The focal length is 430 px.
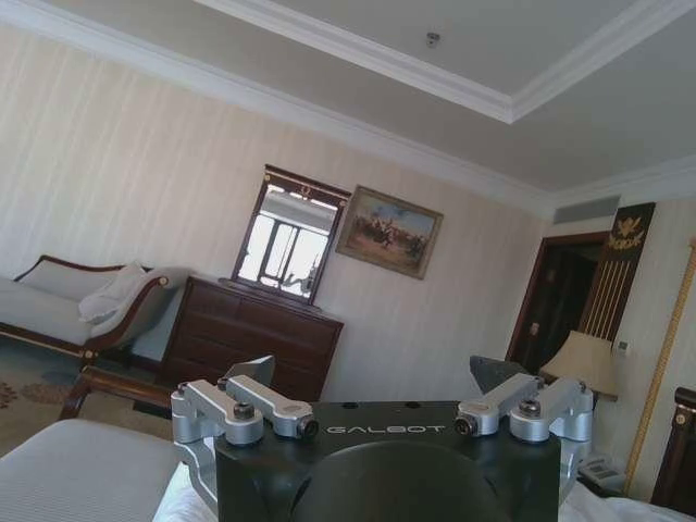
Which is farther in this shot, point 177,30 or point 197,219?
point 197,219

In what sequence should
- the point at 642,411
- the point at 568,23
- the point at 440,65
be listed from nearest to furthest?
the point at 568,23 < the point at 642,411 < the point at 440,65

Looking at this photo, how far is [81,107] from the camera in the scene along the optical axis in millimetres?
3385

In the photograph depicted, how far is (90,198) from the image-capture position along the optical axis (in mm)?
3398

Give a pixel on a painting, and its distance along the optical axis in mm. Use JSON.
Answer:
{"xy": [388, 231], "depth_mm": 3709}

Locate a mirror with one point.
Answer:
(288, 249)

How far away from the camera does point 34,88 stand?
3337 mm

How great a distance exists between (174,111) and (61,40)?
3.276 feet

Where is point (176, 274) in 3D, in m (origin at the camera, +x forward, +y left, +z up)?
(2.880, 1.173, -0.046)

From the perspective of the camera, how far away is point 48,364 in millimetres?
2855

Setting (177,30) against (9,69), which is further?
(9,69)

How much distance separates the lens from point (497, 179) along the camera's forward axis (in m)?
3.84

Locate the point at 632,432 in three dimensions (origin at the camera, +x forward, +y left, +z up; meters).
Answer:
(2.347, -1.551, -0.907)

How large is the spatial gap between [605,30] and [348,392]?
299.8 cm

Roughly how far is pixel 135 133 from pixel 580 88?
318.7cm

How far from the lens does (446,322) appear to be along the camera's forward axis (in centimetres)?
379.1

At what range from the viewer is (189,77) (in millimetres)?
3468

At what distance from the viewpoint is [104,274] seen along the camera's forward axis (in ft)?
10.80

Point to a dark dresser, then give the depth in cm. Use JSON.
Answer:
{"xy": [251, 337], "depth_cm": 309.9}

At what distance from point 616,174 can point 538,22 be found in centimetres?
156.2
